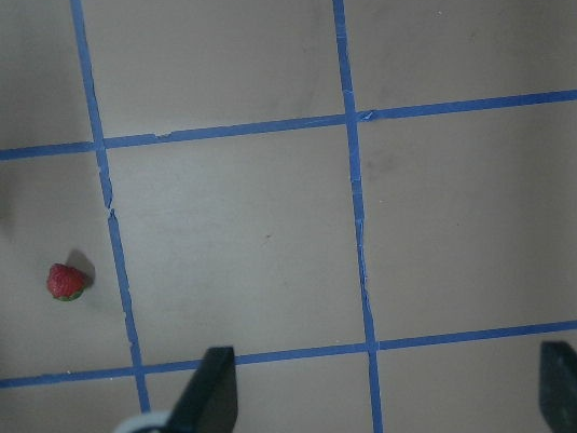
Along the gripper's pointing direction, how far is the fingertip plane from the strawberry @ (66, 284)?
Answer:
Approximately 30.7 cm
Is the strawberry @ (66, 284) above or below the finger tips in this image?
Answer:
Above
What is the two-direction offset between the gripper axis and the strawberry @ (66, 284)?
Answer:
28.3 cm left, then 7.9 cm down
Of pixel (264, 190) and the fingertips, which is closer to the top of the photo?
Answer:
Pixel (264, 190)
